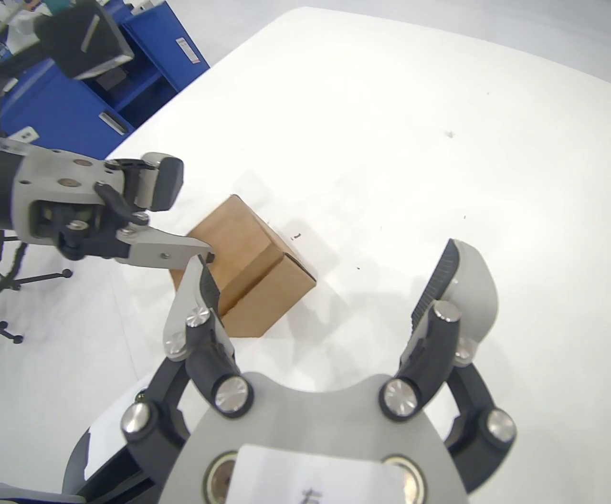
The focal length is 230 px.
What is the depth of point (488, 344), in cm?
17.3
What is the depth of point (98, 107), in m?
0.799
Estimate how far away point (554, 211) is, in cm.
19.8
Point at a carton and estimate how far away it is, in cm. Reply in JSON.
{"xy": [248, 272], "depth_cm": 14.8}
